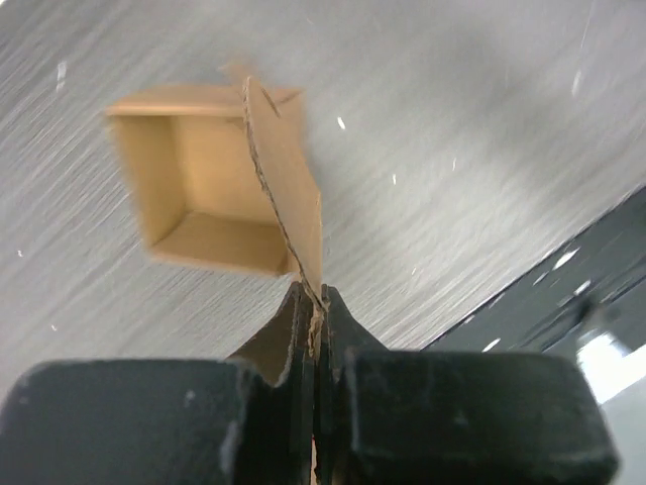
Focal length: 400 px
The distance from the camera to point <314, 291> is 131 millimetres.
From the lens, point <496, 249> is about 325 millimetres away.
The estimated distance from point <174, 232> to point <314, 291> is 227 millimetres.
